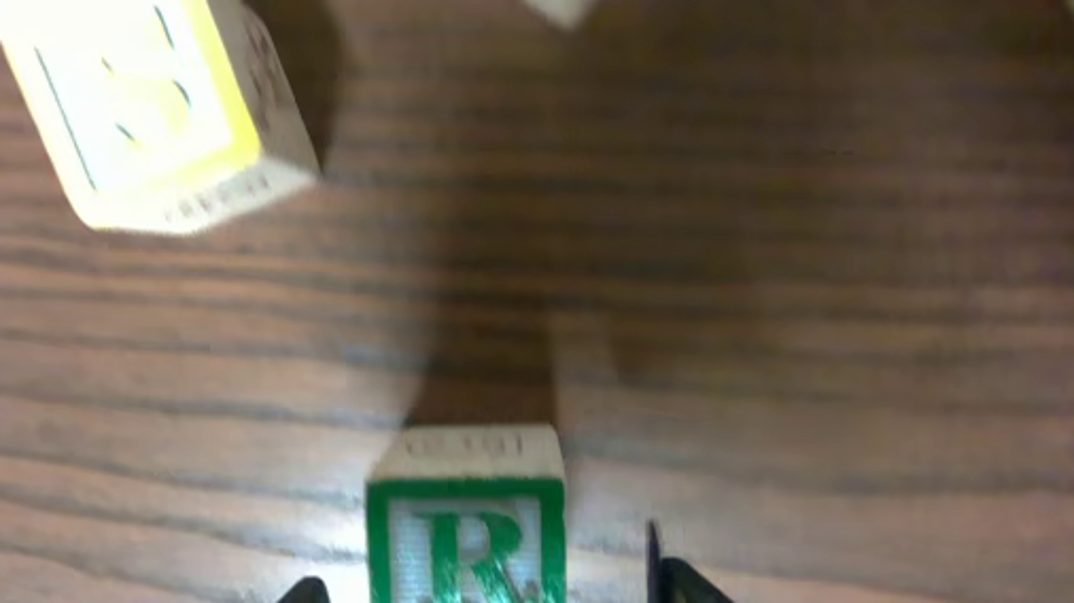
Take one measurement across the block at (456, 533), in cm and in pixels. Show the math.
Actual size ~ 3.1 cm
Edge pixels: (368, 533), (563, 533)
Size in the image = 563 - 368 = 195 px
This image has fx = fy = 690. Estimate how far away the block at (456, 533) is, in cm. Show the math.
Distance = focal length * actual size / size in the image = 690 * 3.1 / 195 = 11.0 cm
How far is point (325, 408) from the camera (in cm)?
13.3
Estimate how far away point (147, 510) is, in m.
0.139
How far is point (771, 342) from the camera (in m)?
0.125
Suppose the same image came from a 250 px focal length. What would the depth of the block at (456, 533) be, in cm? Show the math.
Distance = focal length * actual size / size in the image = 250 * 3.1 / 195 = 4.0 cm
